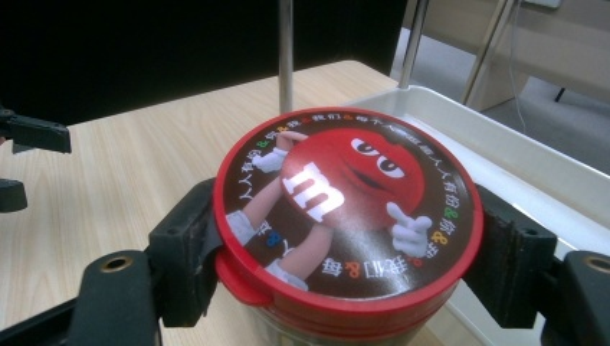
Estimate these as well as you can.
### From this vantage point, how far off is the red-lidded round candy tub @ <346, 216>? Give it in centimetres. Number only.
7.4

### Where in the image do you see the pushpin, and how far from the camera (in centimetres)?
not in view

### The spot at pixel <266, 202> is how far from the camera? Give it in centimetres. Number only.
7.7

